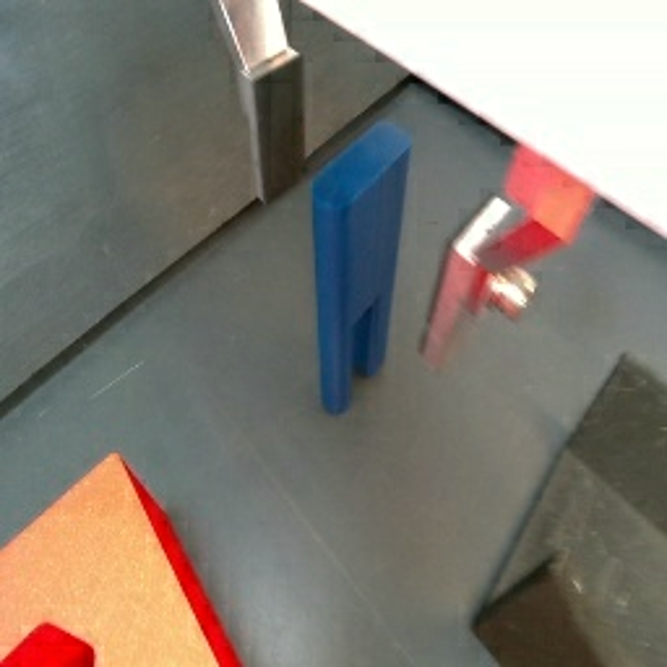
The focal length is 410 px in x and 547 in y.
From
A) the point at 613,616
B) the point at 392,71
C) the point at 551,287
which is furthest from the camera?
the point at 392,71

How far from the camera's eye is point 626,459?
17.5cm

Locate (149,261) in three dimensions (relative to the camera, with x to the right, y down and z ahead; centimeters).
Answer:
(-10.2, -3.2, 23.6)

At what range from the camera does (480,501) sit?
0.605 ft

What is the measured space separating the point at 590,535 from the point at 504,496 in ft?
0.113

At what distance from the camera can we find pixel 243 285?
245 millimetres

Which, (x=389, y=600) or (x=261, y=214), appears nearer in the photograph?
(x=389, y=600)

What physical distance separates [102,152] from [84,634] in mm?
182

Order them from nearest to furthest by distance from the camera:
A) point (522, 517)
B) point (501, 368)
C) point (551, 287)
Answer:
point (522, 517)
point (501, 368)
point (551, 287)

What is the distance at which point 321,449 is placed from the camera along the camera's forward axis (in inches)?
7.77

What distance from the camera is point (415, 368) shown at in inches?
8.53

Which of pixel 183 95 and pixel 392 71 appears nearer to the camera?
pixel 183 95

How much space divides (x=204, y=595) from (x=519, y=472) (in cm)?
14.6

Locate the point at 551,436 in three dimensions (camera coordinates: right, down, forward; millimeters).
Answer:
(110, 37, 198)

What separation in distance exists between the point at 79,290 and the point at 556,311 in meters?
0.265

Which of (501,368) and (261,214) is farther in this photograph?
(261,214)

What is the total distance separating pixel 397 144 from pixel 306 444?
0.369 ft

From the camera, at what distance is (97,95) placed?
0.219 metres

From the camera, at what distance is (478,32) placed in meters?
0.071

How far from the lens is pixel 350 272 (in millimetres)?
146

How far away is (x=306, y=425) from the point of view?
203 millimetres

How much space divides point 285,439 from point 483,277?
0.127 metres

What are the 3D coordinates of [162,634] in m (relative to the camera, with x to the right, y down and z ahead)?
(-0.048, 0.066, 0.119)
